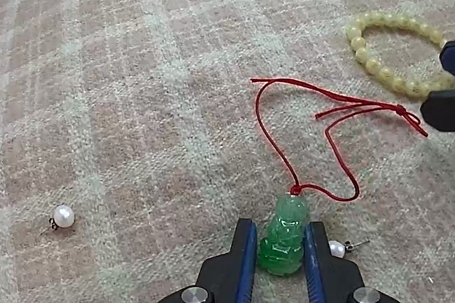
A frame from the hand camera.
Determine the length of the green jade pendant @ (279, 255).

roughly 0.03 m

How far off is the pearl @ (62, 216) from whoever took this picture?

roughly 0.11 m

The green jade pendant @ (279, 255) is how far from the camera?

roughly 0.11 m

